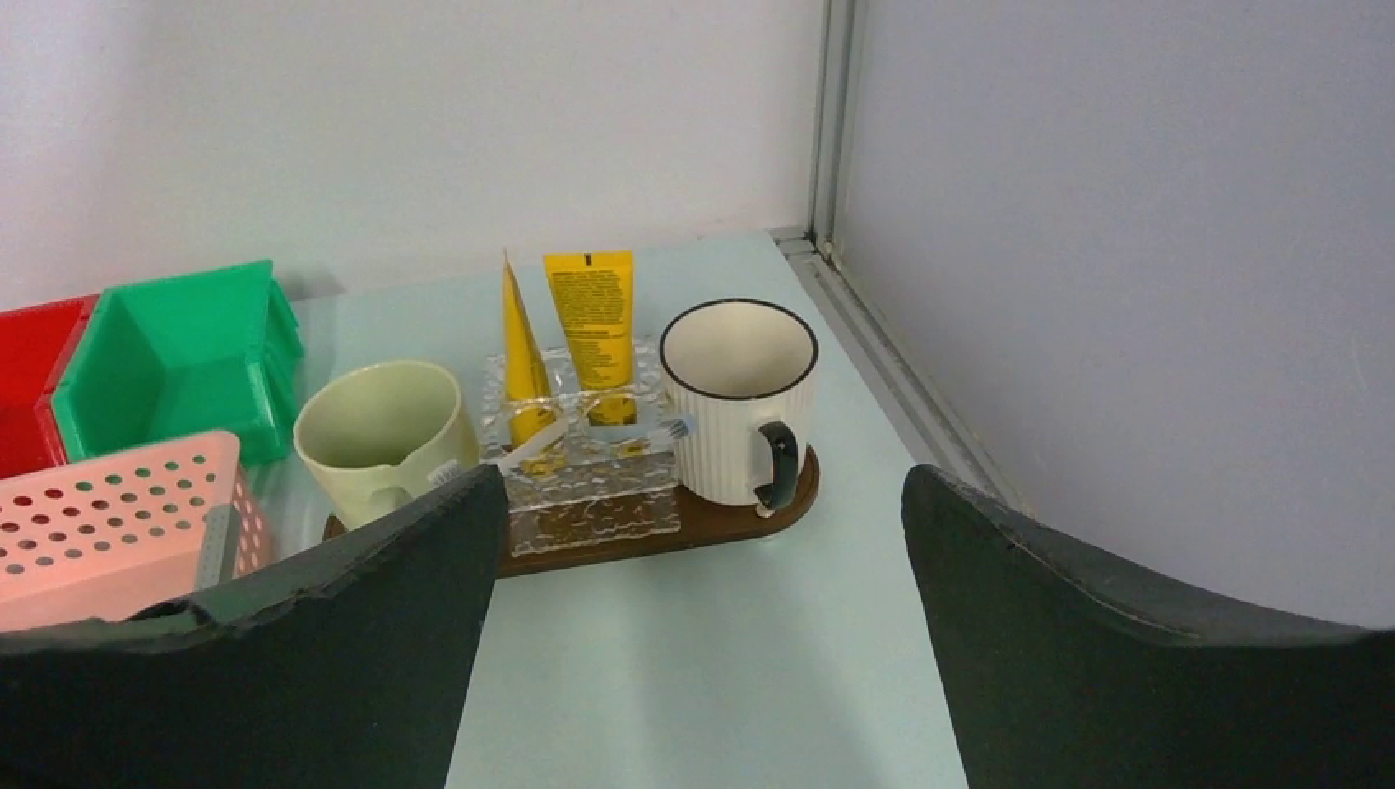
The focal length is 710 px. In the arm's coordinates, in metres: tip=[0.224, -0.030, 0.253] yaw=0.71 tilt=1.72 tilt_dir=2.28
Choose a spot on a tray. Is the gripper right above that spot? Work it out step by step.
Tray: at (719, 525)
Spot straight below the gripper: below the picture
Error right in the picture: about -0.004 m
Error up in the picture: about 0.168 m
Picture right, in the arm's axes = (cos(yaw), sin(yaw)) = (cos(0.71), sin(0.71)) = (0.758, 0.652)
Picture up, in the arm's axes = (-sin(yaw), cos(yaw)) = (-0.652, 0.758)
Move = error right * picture right + error up * picture up = -0.004 * (0.758, 0.652) + 0.168 * (-0.652, 0.758) = (-0.113, 0.125) m
Goal = tip + move = (0.224, -0.030) + (-0.113, 0.125) = (0.111, 0.095) m
Length of the move = sqrt((-0.113)^2 + 0.125^2) = 0.169 m
Lined up (within 0.02 m)? 0.169 >= 0.02, so no
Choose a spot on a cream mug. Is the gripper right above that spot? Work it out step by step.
Cream mug: at (385, 434)
Spot straight below the gripper: below the picture
Error right in the picture: about -0.200 m
Error up in the picture: about 0.196 m
Picture right, in the arm's axes = (cos(yaw), sin(yaw)) = (cos(0.71), sin(0.71)) = (0.758, 0.652)
Picture up, in the arm's axes = (-sin(yaw), cos(yaw)) = (-0.652, 0.758)
Move = error right * picture right + error up * picture up = -0.200 * (0.758, 0.652) + 0.196 * (-0.652, 0.758) = (-0.279, 0.018) m
Goal = tip + move = (0.224, -0.030) + (-0.279, 0.018) = (-0.055, -0.012) m
Length of the move = sqrt((-0.279)^2 + 0.018^2) = 0.280 m
Lined up (within 0.02 m)? 0.280 >= 0.02, so no
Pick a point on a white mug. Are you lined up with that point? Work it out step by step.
White mug: at (739, 346)
Spot straight below the gripper: below the picture
Error right in the picture: about 0.012 m
Error up in the picture: about 0.246 m
Picture right, in the arm's axes = (cos(yaw), sin(yaw)) = (cos(0.71), sin(0.71)) = (0.758, 0.652)
Picture up, in the arm's axes = (-sin(yaw), cos(yaw)) = (-0.652, 0.758)
Move = error right * picture right + error up * picture up = 0.012 * (0.758, 0.652) + 0.246 * (-0.652, 0.758) = (-0.151, 0.194) m
Goal = tip + move = (0.224, -0.030) + (-0.151, 0.194) = (0.073, 0.164) m
Length of the move = sqrt((-0.151)^2 + 0.194^2) = 0.246 m
Lined up (within 0.02 m)? 0.246 >= 0.02, so no
